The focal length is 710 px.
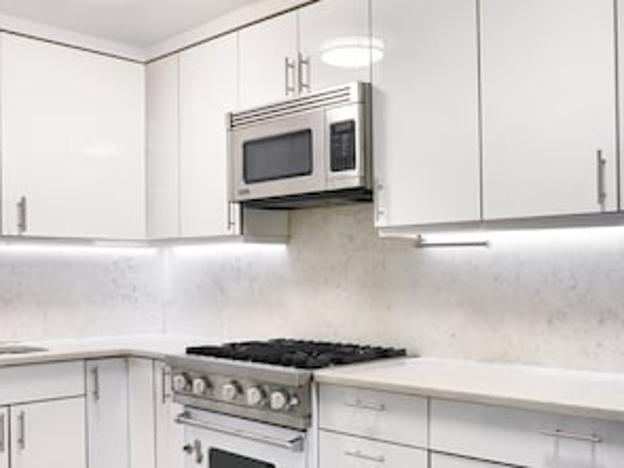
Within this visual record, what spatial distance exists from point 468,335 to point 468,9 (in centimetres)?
120

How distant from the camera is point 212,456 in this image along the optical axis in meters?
2.87

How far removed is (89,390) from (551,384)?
6.88 ft

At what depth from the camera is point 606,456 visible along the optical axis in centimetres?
179

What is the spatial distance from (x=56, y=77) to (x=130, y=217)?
775 millimetres

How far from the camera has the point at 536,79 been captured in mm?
2290

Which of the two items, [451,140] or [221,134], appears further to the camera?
[221,134]

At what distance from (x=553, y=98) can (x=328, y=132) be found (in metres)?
0.89

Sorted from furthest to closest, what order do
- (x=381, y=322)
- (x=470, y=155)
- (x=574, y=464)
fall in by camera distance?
(x=381, y=322) > (x=470, y=155) > (x=574, y=464)

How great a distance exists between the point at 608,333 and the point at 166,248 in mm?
2627

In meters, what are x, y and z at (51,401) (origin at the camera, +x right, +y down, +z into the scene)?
(-1.15, 0.75, 3.14)

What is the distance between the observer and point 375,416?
2320 millimetres

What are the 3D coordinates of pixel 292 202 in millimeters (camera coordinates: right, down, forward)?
(-84, -137, 3197)

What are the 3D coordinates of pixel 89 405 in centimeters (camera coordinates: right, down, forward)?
(-103, 80, 327)

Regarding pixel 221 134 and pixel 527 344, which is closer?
pixel 527 344

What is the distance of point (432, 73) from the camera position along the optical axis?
2.57 metres

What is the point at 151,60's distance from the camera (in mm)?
3904

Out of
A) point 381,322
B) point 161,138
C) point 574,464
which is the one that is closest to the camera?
point 574,464

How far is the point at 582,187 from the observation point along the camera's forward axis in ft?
7.10

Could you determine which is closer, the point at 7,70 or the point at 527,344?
the point at 527,344

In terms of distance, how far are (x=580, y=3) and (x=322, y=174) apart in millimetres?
1100

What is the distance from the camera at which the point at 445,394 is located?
2.09 m

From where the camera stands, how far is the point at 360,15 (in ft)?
9.24
